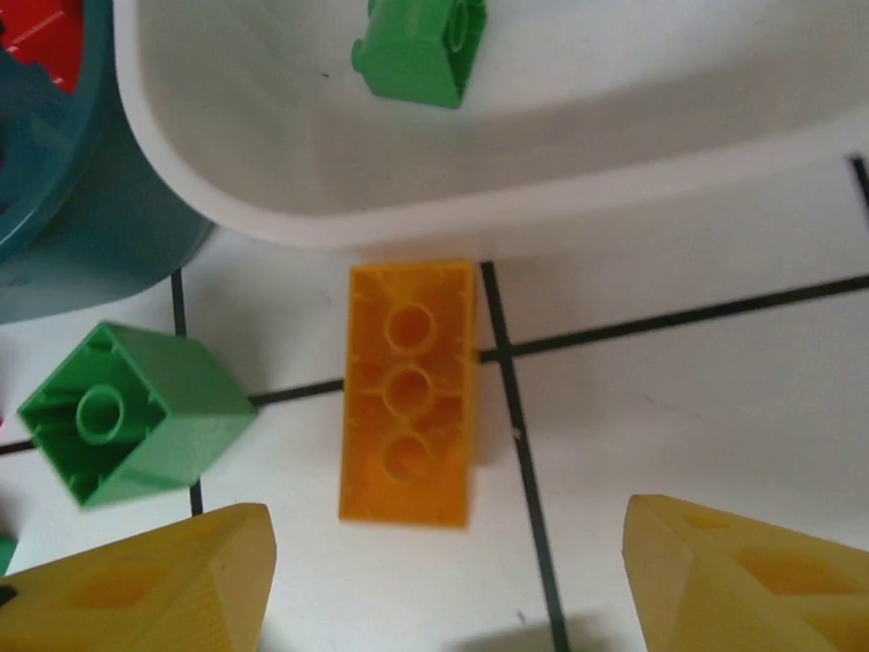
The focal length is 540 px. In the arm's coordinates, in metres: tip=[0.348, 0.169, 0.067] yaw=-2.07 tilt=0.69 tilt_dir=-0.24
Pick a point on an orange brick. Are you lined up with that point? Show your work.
Orange brick: pixel (408, 394)
Spot straight below the gripper: (475, 507)
Error right in the picture ≈ -0.017 m
Error up in the picture ≈ 0.027 m
Picture right, in the arm's axes = (cos(yaw), sin(yaw)) = (cos(-2.07), sin(-2.07)) = (-0.479, -0.878)
Picture up, in the arm's axes = (-sin(yaw), cos(yaw)) = (0.878, -0.479)
Move = error right × picture right + error up × picture up = -0.017 × (-0.479, -0.878) + 0.027 × (0.878, -0.479) = (0.032, 0.002) m
Goal = tip + move = (0.348, 0.169) + (0.032, 0.002) = (0.380, 0.171) m
Distance to move = √(0.032² + 0.002²) = 0.032 m
Lined up (within 0.02 m)? 0.032 ≥ 0.02, so no
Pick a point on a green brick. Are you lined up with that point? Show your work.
Green brick: pixel (129, 414)
Spot straight below the gripper: (475, 507)
Error right in the picture ≈ -0.079 m
Error up in the picture ≈ 0.023 m
Picture right, in the arm's axes = (cos(yaw), sin(yaw)) = (cos(-2.07), sin(-2.07)) = (-0.479, -0.878)
Picture up, in the arm's axes = (-sin(yaw), cos(yaw)) = (0.878, -0.479)
Move = error right × picture right + error up × picture up = -0.079 × (-0.479, -0.878) + 0.023 × (0.878, -0.479) = (0.058, 0.058) m
Goal = tip + move = (0.348, 0.169) + (0.058, 0.058) = (0.406, 0.227) m
Distance to move = √(0.058² + 0.058²) = 0.082 m
Lined up (within 0.02 m)? 0.082 ≥ 0.02, so no
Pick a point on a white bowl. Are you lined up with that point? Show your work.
White bowl: pixel (272, 163)
Spot straight below the gripper: (475, 507)
Error right in the picture ≈ -0.054 m
Error up in the picture ≈ 0.093 m
Picture right, in the arm's axes = (cos(yaw), sin(yaw)) = (cos(-2.07), sin(-2.07)) = (-0.479, -0.878)
Picture up, in the arm's axes = (-sin(yaw), cos(yaw)) = (0.878, -0.479)
Move = error right × picture right + error up × picture up = -0.054 × (-0.479, -0.878) + 0.093 × (0.878, -0.479) = (0.108, 0.003) m
Goal = tip + move = (0.348, 0.169) + (0.108, 0.003) = (0.456, 0.172) m
Distance to move = √(0.108² + 0.003²) = 0.108 m
Lined up (within 0.02 m)? 0.108 ≥ 0.02, so no
